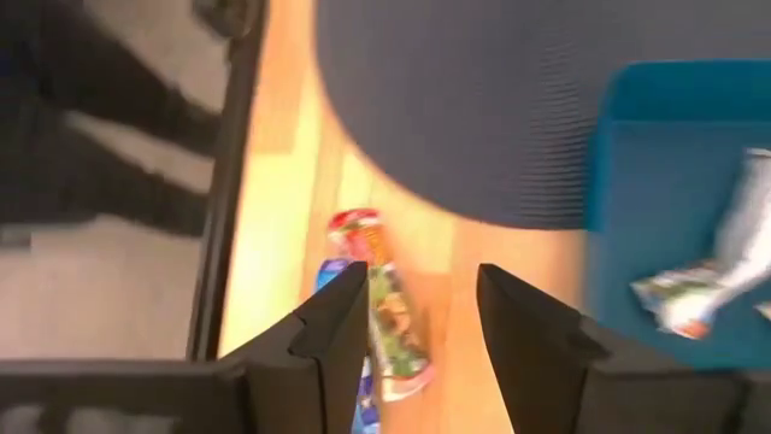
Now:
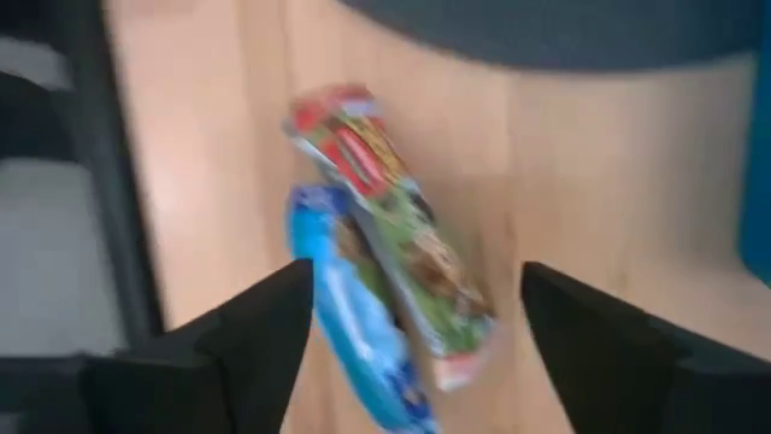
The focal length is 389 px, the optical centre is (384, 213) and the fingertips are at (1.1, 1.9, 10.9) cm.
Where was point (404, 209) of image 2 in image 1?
[383, 280]
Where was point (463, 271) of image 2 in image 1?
[410, 323]
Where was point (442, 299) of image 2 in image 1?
[395, 338]
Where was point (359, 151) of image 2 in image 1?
[365, 244]
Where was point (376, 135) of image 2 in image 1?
[377, 236]
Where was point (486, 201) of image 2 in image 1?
[433, 288]
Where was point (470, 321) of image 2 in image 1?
[411, 356]
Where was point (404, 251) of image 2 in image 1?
[377, 305]
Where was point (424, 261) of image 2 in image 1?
[387, 313]
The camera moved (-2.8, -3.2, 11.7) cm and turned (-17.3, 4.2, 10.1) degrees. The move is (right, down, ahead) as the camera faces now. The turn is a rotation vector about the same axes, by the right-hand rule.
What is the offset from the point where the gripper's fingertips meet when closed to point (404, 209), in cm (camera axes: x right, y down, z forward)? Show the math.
In image 1: (383, 280)
Lens distortion: small
Corrected for the turn = (383, 280) rotated by (17.3, -4.2, -10.1) degrees = (356, 164)
Parallax in x = 356 - 404 = -48 px
Pixels from centre = 356 - 384 = -28 px
Depth = (focal length · move right - pixels from centre · move ahead) / parallax = (389 · (-2.8) - (-28) · 11.7) / (-48) = (-1089.2 - (-327.6)) / (-48) = -761.6 / (-48) = 15.9 cm
Right of the camera = (x - centre x) · depth / focal length = (404 - 384) · 15.9 / 389 = 0.8 cm
Down from the camera = (y - centre y) · depth / focal length = (209 - 213) · 15.9 / 389 = -0.2 cm
From the fingertips = (right, down, depth) - fingertips = (0.8, -0.2, 15.9) - (1.1, 1.9, 10.9) = (-0.3, -2.1, 5.0) cm
Between the fingers? no
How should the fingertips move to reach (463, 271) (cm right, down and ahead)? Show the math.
In image 1: (410, 323)
Lens distortion: small
Corrected for the turn = (410, 323) rotated by (17.3, -4.2, -10.1) degrees = (389, 200)
Parallax in x = 389 - 463 = -74 px
Pixels from centre = 389 - 384 = 5 px
Depth = (focal length · move right - pixels from centre · move ahead) / parallax = (389 · (-2.8) - 5 · 11.7) / (-74) = (-1089.2 - 58.5) / (-74) = -1147.7 / (-74) = 15.5 cm
Right of the camera = (x - centre x) · depth / focal length = (463 - 384) · 15.5 / 389 = 3.1 cm
Down from the camera = (y - centre y) · depth / focal length = (271 - 213) · 15.5 / 389 = 2.3 cm
From the fingertips = (right, down, depth) - fingertips = (3.1, 2.3, 15.5) - (1.1, 1.9, 10.9) = (2.0, 0.4, 4.6) cm
Between the fingers? no
